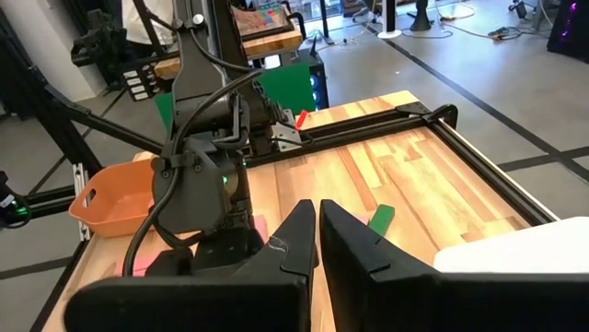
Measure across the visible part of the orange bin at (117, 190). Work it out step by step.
Physical size: about 16.3 cm
Edges: (94, 231), (146, 159)
Size in pixels = sqrt((146 - 94)^2 + (231 - 159)^2) = 89 px
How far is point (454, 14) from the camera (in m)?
4.059
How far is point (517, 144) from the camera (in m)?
1.805
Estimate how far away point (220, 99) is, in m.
0.304
